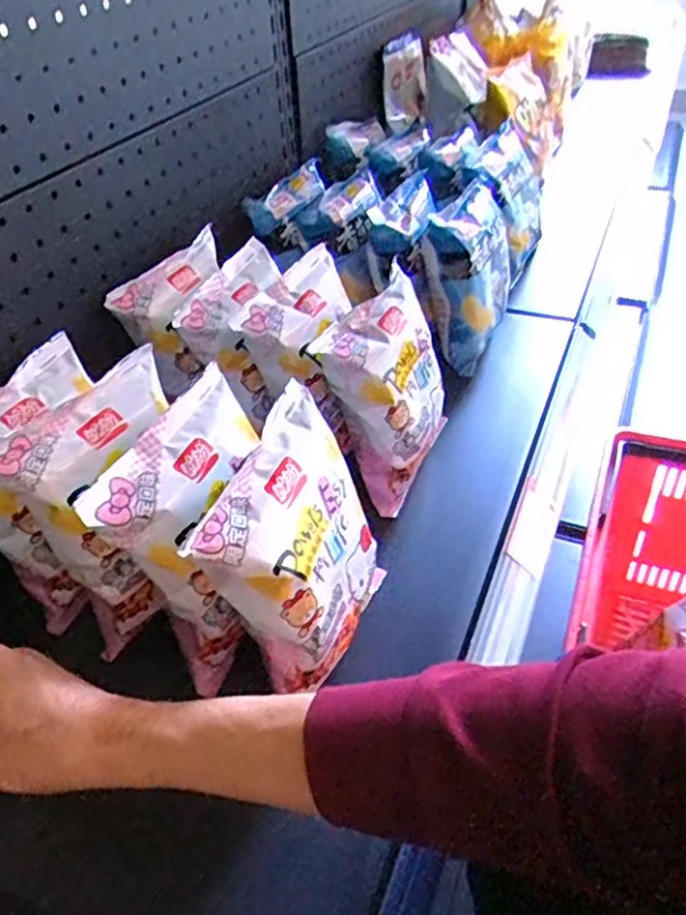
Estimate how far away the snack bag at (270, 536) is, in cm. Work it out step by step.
Endpoints: (296, 382), (276, 692)
Physical size ≈ 19.5 cm
Size in the image = √((296 − 276)² + (692 − 382)²) = 311 px
Focal length ≈ 680 px
Distance from the camera = focal length × physical size ÷ size in the image = 680 × 19.5 ÷ 311 = 42.6 cm
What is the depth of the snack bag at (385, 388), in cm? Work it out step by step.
Endpoints: (395, 260), (382, 517)
Physical size ≈ 21.1 cm
Size in the image = √((395 − 382)² + (517 − 260)²) = 257 px
Distance from the camera = focal length × physical size ÷ size in the image = 680 × 21.1 ÷ 257 = 55.8 cm
